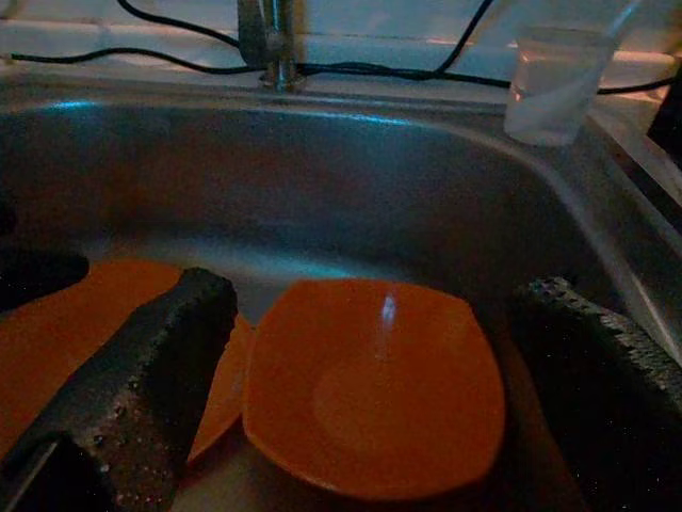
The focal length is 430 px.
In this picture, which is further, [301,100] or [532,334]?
[301,100]

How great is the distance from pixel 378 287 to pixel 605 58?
23.8 cm

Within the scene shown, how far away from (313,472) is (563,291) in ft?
0.73

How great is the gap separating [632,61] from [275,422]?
430mm

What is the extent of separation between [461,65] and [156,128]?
295 millimetres

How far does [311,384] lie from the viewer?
0.32 meters

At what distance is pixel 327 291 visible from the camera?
1.230 ft

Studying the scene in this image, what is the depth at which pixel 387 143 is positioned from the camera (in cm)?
36.3

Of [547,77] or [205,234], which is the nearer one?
[547,77]

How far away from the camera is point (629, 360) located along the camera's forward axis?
65mm

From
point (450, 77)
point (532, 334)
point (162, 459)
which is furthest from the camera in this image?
point (450, 77)

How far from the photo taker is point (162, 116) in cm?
38.1

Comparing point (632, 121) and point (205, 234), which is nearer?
point (632, 121)

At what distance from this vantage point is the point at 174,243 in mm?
449

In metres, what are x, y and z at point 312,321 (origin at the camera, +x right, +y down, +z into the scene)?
(-0.022, 0.061, 0.354)

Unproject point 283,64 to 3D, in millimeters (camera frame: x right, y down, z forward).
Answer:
(-50, -165, 385)

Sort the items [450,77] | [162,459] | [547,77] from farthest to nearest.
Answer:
[450,77] > [547,77] > [162,459]

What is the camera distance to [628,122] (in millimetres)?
346

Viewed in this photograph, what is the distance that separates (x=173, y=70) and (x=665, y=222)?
0.44 metres

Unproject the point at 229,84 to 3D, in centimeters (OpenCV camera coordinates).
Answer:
(-10.7, -15.9, 41.7)

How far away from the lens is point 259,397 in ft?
0.96

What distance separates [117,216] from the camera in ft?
1.42

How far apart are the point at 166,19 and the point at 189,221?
0.19 meters
